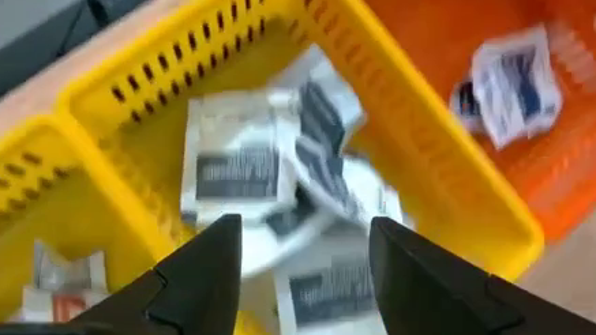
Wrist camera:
When the surface at (543,87) and the surface at (132,64) are compared by camera distance, the farther is the surface at (543,87).
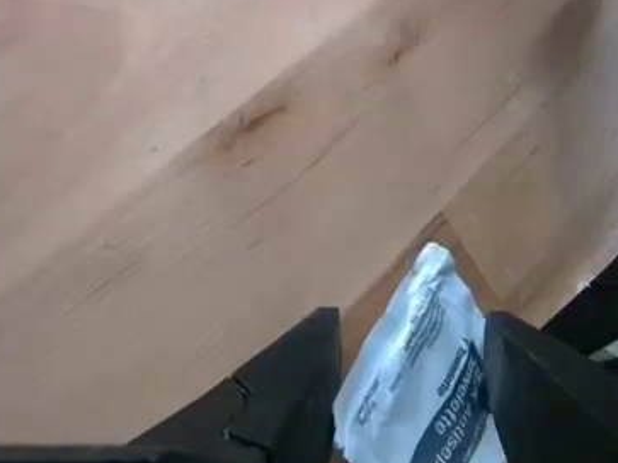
When the surface at (101,74) and the surface at (377,254) are compared by camera distance, the farther is the surface at (377,254).
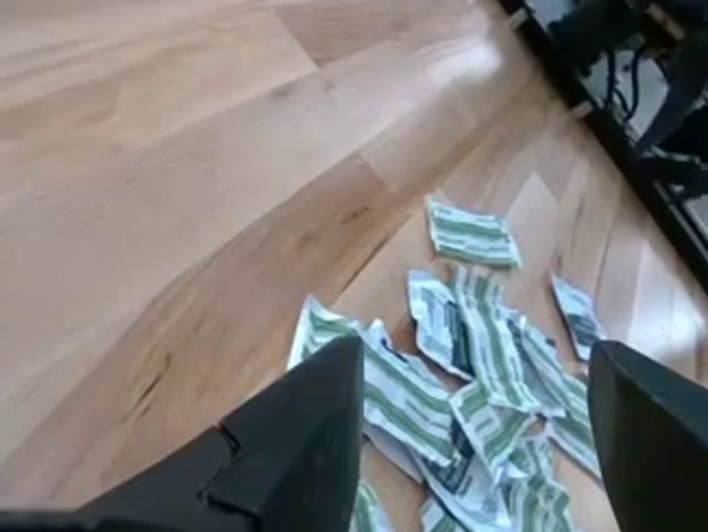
When the surface at (234,280) and the surface at (506,339) are compared by camera distance, the farther is the surface at (506,339).
